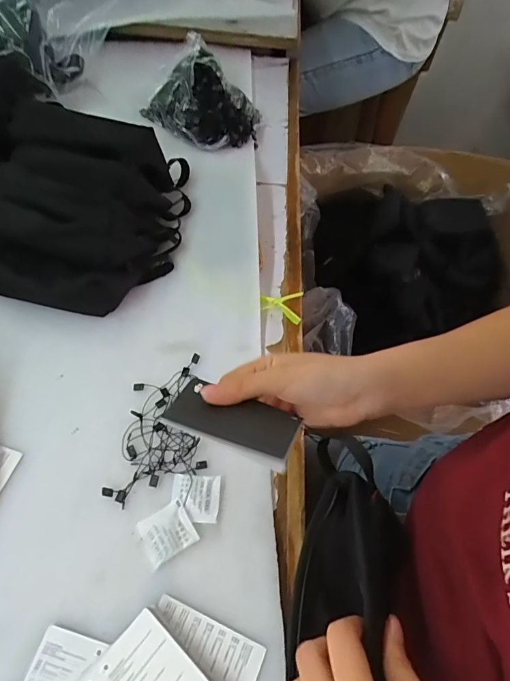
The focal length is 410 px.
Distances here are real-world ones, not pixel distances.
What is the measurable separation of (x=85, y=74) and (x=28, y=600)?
706 millimetres

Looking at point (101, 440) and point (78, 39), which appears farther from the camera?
point (78, 39)

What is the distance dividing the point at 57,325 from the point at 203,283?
0.544ft

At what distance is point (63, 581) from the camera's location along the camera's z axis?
0.33 m

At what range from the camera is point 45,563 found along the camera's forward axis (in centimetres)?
33.5

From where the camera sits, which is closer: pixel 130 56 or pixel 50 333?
pixel 50 333

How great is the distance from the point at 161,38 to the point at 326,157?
37.5 cm

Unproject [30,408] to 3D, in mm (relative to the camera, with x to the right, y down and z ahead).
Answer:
(-221, 67, 399)

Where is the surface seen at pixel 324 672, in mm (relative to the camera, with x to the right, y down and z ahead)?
(37, 176, 216)

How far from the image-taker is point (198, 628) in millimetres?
317

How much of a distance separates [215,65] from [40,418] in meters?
0.54

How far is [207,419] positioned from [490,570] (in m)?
0.20

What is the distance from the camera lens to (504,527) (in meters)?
0.25

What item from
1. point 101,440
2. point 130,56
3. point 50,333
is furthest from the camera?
point 130,56

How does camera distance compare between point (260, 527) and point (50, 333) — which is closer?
point (260, 527)

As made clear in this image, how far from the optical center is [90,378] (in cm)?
41.6

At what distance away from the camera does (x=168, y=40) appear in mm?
671

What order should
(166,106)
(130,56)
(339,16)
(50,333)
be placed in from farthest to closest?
(339,16) → (130,56) → (166,106) → (50,333)

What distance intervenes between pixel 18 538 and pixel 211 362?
22.9cm

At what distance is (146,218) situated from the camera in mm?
489

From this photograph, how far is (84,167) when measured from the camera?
0.45 meters

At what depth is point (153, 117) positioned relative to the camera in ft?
2.01

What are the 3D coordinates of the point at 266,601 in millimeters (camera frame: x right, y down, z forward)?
(9, 208, 323)
